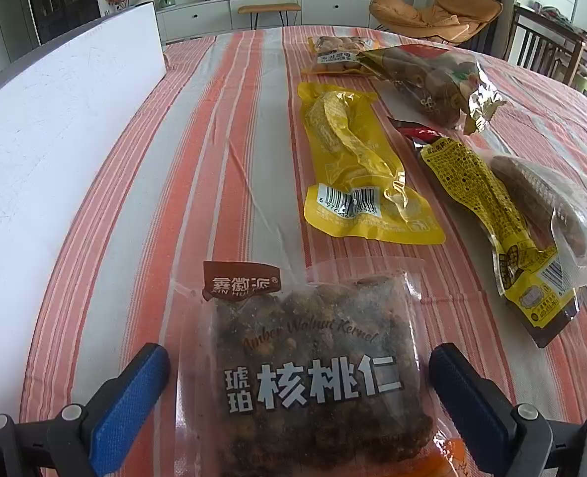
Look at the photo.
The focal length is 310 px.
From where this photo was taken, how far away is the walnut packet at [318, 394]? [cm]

7.9 cm.

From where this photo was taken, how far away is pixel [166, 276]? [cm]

13.0 cm.

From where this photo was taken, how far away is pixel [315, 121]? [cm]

17.9 cm.

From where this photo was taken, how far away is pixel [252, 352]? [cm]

8.8 cm.

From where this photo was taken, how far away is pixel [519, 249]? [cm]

11.9 cm.

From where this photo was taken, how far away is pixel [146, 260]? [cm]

13.6 cm.

